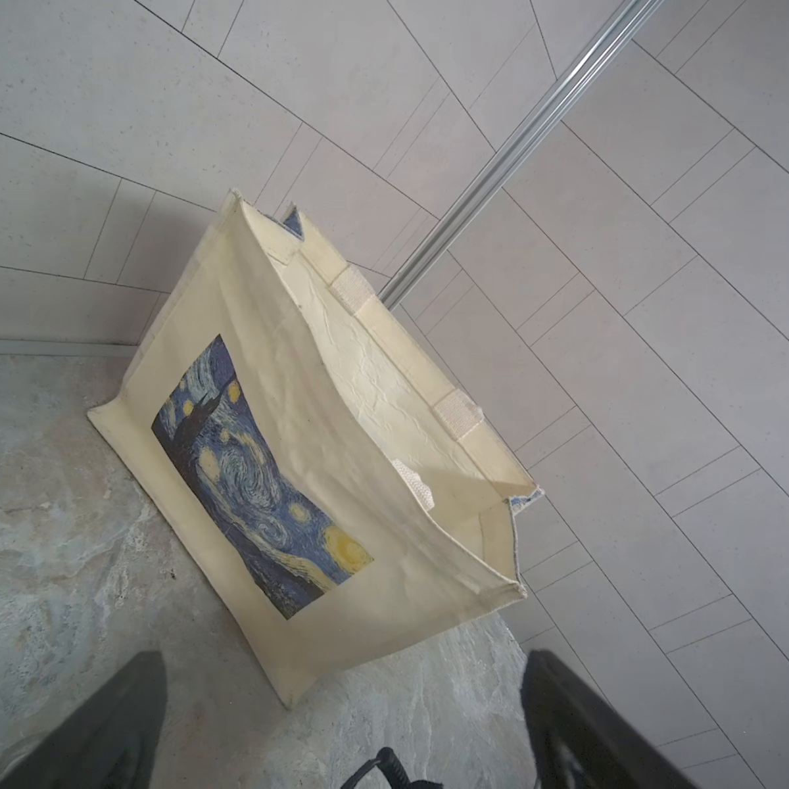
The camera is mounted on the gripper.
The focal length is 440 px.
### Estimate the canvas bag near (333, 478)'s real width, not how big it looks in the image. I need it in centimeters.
30.0 cm

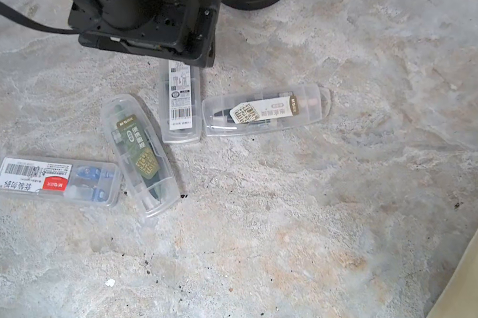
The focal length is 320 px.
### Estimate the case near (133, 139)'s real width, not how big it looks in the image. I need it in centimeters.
4.8 cm

